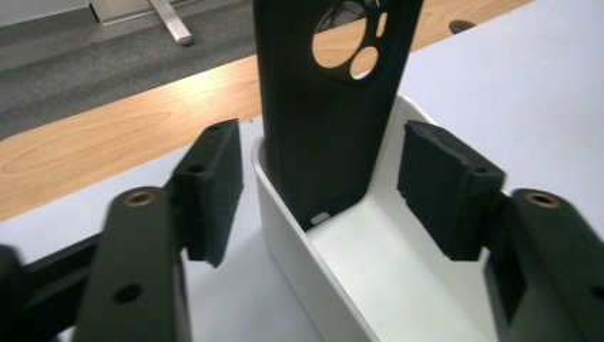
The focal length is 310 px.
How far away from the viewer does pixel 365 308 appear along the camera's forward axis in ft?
0.646

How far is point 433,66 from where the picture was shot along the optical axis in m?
0.343

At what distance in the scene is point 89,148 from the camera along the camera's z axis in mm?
266

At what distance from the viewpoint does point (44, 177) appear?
24.9cm

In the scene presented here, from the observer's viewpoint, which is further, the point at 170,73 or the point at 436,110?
the point at 170,73

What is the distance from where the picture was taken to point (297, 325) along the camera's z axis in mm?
188

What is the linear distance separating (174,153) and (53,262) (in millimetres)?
189

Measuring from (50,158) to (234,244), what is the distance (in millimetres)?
182

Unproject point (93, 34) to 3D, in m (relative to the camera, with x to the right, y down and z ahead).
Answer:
(-0.876, -0.573, 1.287)

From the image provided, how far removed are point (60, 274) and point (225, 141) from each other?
5.3 centimetres

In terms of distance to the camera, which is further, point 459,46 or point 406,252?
point 459,46

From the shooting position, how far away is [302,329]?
0.187m

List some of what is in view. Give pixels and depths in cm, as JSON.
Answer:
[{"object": "phone case", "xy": [325, 121], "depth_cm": 15.5}]

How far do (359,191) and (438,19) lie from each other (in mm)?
347

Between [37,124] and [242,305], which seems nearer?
[242,305]

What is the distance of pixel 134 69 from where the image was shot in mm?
1210

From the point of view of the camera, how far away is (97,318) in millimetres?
49

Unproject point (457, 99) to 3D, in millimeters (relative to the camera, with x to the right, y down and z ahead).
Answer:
(161, -75, 318)
